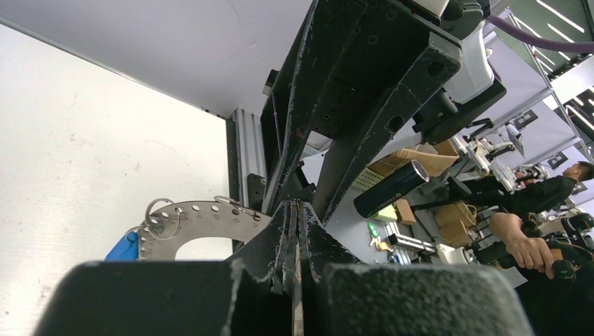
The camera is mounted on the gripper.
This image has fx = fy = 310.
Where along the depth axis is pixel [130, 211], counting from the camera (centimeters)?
43.5 cm

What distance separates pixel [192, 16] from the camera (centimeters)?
56.9 cm

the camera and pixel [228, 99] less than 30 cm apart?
nope

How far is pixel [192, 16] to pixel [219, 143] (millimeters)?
248 mm

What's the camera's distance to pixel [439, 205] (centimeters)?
358.6 cm

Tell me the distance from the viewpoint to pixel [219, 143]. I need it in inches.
25.5 in

